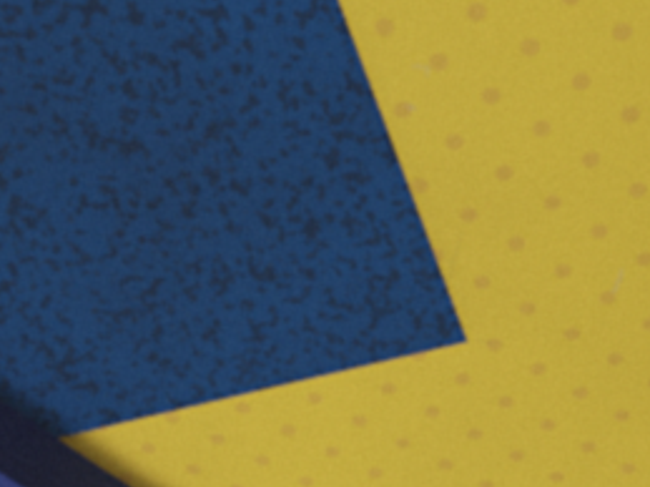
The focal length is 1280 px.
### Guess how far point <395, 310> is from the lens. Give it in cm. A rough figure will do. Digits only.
27

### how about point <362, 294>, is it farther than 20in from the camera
no

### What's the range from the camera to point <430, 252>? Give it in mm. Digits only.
264

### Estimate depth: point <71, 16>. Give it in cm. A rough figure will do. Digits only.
24

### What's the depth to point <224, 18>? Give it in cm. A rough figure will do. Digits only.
24

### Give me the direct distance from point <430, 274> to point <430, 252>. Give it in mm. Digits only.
6

